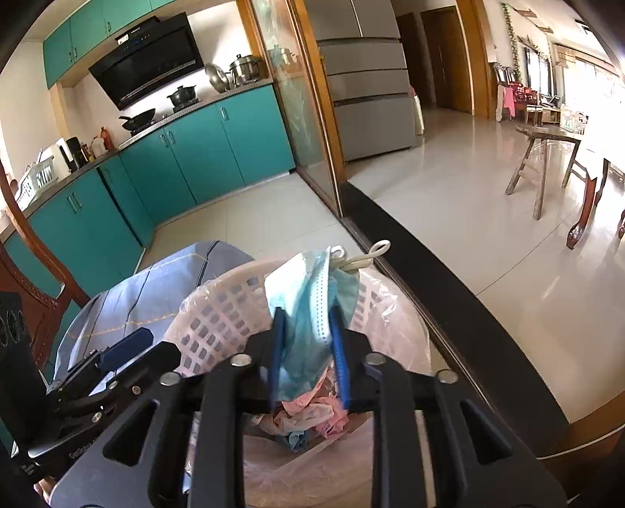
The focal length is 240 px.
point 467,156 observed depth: 155.1 cm
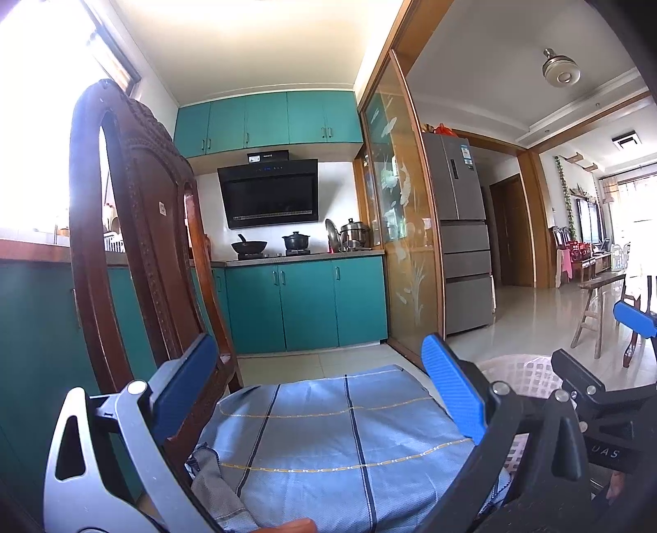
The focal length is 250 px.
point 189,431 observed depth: 24.7 cm
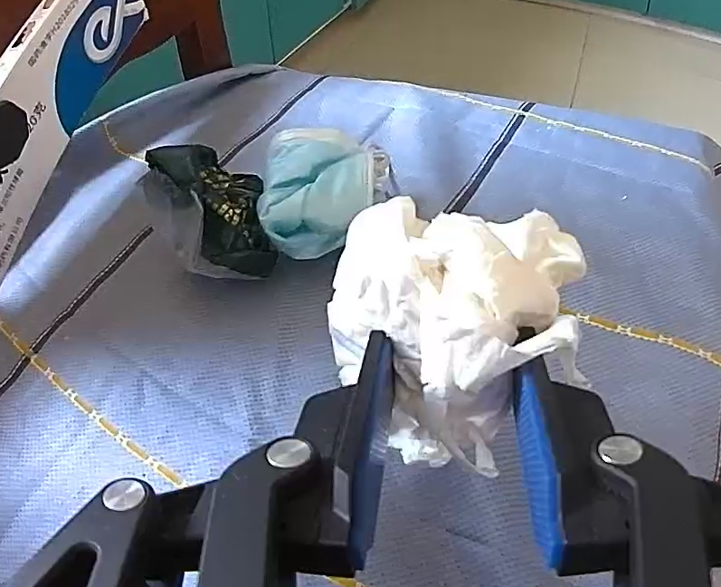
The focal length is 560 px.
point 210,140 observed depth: 37.9 cm
